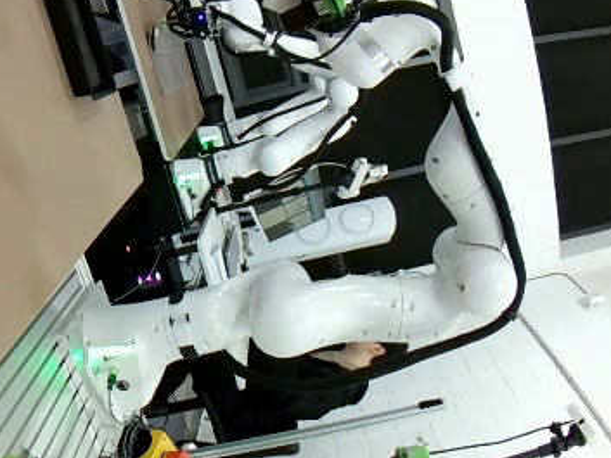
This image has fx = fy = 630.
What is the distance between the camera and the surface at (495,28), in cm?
467.8 centimeters.
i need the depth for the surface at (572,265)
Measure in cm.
528.8 centimeters.
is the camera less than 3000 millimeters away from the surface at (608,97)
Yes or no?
No.
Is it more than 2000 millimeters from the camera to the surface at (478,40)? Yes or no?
Yes.
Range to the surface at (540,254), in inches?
208.8 inches.
